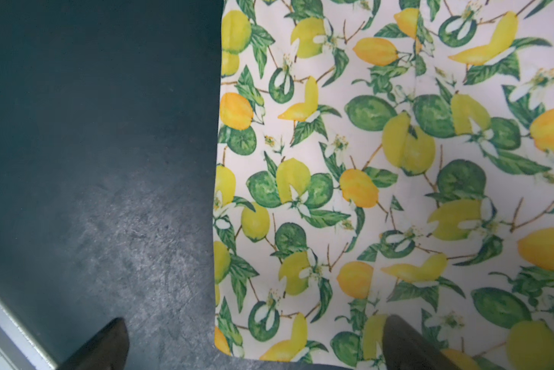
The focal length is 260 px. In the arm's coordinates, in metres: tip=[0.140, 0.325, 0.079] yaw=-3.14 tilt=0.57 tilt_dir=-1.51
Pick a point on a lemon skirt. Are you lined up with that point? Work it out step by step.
Lemon skirt: pixel (413, 195)
Going straight down, the gripper lands at: (254, 284)
Gap right in the image ≈ 0.094 m
Gap up in the image ≈ 0.051 m
Image right, in the arm's axes = (cos(yaw), sin(yaw)) = (cos(-3.14), sin(-3.14)) = (-1.000, -0.002)
Image up, in the arm's axes = (-sin(yaw), cos(yaw)) = (0.002, -1.000)
Move = gap right * image right + gap up * image up = 0.094 * (-1.000, -0.002) + 0.051 * (0.002, -1.000) = (-0.094, -0.051) m
Target = tip + move = (0.140, 0.325) + (-0.094, -0.051) = (0.046, 0.274) m
Distance to move = sqrt((-0.094)^2 + (-0.051)^2) = 0.107 m
Lined up (within 0.02 m)? 0.107 >= 0.02, so no
